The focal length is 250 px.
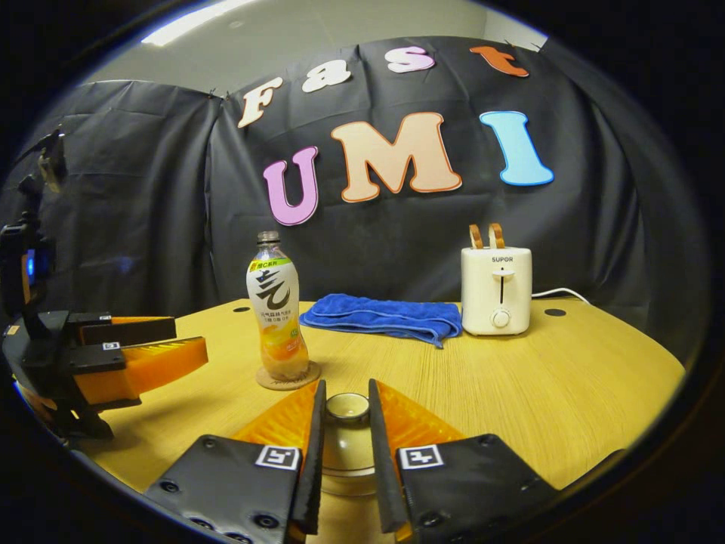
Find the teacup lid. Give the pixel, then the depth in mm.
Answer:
(348, 438), 95 mm

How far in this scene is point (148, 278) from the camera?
77.8 centimetres

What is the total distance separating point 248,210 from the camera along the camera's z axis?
920mm

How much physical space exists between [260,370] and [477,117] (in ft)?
3.261

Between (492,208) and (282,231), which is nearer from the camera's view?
(492,208)

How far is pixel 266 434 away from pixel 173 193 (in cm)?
132.3

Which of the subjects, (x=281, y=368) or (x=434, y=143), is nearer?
(x=281, y=368)

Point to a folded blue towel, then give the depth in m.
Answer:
(385, 316), 0.483 m

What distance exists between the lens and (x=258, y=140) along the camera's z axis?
904mm

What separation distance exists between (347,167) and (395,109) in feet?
1.078

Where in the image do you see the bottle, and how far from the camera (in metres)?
(277,310), 0.256 metres

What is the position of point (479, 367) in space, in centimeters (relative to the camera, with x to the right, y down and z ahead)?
(16.7, 15.0, 28.8)

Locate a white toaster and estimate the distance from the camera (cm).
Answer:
(495, 291), 36.9 cm

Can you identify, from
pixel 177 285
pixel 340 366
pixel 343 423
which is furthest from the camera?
pixel 177 285

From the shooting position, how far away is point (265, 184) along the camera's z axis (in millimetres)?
897

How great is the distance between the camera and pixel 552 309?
470mm

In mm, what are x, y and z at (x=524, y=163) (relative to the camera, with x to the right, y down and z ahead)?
(500, -377, 546)

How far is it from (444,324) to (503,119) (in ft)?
2.598

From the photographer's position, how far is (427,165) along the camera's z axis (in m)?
0.677

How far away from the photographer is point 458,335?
412 millimetres

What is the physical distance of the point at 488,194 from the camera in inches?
24.35
